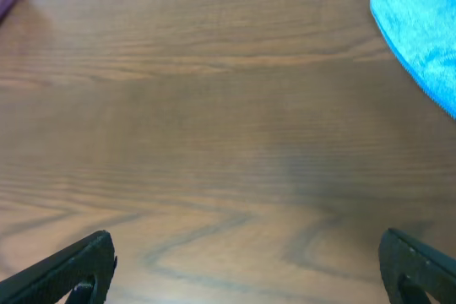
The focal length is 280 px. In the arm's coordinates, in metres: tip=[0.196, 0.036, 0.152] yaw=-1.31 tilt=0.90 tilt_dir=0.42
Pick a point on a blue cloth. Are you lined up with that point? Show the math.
Blue cloth: pixel (450, 36)
Going straight down, the gripper lands at: (277, 271)
Error right in the image ≈ 0.197 m
Error up in the image ≈ 0.232 m
Image right, in the arm's axes = (cos(yaw), sin(yaw)) = (cos(-1.31), sin(-1.31)) = (0.258, -0.966)
Image up, in the arm's axes = (-sin(yaw), cos(yaw)) = (0.966, 0.258)
Move = error right × image right + error up × image up = 0.197 × (0.258, -0.966) + 0.232 × (0.966, 0.258) = (0.275, -0.130) m
New position = tip + move = (0.196, 0.036) + (0.275, -0.130) = (0.471, -0.094) m
Distance to move = √(0.275² + (-0.130)²) = 0.304 m
Lined up (within 0.02 m)? 0.304 ≥ 0.02, so no
